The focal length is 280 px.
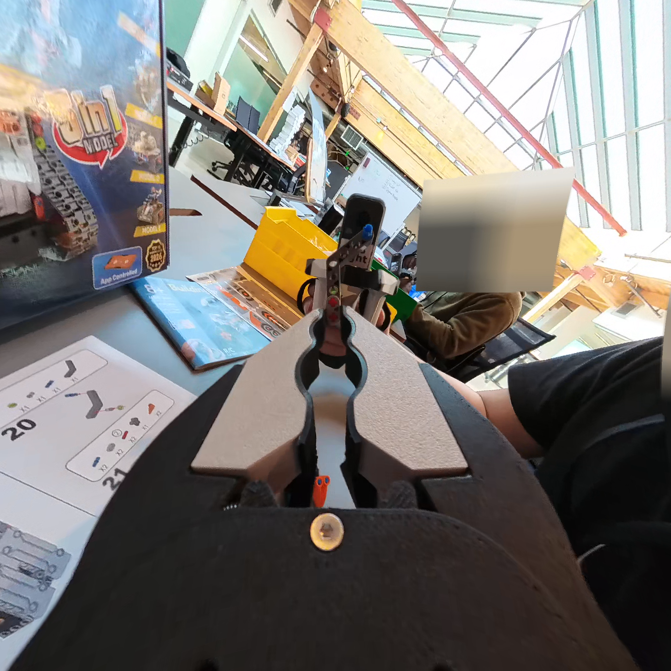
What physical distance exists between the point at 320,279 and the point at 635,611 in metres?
0.364

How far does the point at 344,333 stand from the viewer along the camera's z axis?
0.128 meters

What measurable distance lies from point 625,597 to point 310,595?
1.161 ft

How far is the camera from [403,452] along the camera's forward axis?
0.067m

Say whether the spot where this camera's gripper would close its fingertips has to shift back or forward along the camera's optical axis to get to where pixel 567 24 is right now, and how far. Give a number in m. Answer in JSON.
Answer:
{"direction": "forward", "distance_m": 4.493}

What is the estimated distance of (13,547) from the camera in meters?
0.116

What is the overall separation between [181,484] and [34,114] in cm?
21.1

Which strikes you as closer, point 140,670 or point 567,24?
point 140,670

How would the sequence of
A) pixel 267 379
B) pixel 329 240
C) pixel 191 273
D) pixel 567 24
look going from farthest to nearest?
pixel 567 24, pixel 329 240, pixel 191 273, pixel 267 379

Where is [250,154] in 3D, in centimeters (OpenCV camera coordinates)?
(-127.8, -273.3, 424.7)

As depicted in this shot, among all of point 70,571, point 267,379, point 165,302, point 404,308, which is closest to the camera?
point 267,379

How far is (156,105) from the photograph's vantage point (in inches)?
9.07

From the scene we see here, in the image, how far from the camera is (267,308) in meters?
0.424

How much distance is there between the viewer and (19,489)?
130 millimetres

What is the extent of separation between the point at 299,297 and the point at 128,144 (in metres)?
0.192

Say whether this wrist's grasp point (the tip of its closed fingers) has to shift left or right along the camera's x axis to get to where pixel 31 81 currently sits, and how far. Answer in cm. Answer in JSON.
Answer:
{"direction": "left", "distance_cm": 15.3}

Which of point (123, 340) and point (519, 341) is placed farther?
point (519, 341)

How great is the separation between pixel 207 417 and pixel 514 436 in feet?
1.484

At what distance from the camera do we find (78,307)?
226 millimetres

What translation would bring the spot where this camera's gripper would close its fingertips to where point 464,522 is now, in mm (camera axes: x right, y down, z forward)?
(26, 51, -98)

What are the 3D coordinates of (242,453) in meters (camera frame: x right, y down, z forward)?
(-0.022, 0.028, 0.068)

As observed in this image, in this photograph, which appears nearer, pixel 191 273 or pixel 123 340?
pixel 123 340

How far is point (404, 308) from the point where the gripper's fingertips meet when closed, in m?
0.762

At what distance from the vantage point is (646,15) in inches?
150.36

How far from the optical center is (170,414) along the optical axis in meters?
0.205

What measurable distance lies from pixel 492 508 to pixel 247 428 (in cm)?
5.8

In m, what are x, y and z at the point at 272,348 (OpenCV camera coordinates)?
(-0.023, 0.005, 0.104)
